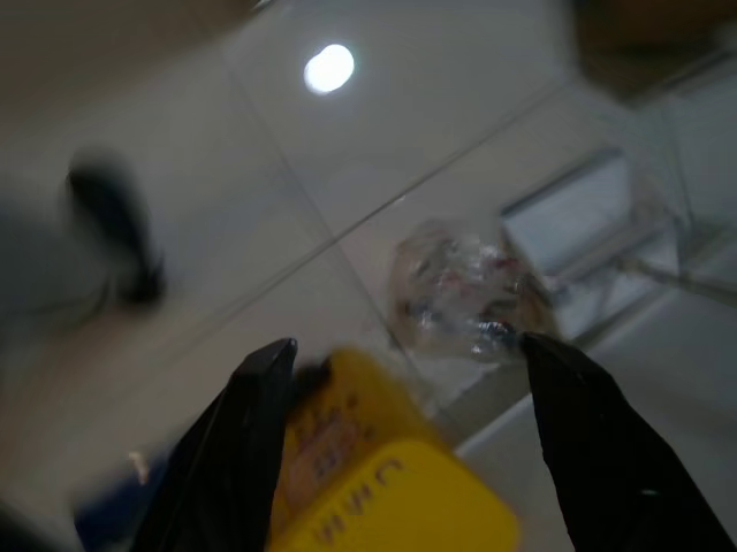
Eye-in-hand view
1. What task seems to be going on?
The gripper seems to be reaching to pick up an item from a light tiled surface.
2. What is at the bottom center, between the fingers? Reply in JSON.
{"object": "yellow box with dark printing"}
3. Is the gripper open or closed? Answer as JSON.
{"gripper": "open"}
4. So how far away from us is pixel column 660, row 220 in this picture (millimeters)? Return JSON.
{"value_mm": 826}
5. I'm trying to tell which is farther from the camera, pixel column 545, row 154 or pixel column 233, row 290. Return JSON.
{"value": "pixel column 545, row 154"}
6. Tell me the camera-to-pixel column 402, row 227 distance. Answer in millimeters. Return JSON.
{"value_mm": 711}
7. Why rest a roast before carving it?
Resting lets the juices settle so the meat stays moist when it is sliced.
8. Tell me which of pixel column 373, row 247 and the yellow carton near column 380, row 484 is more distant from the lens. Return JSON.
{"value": "pixel column 373, row 247"}
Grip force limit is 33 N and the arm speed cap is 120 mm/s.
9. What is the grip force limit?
33 N
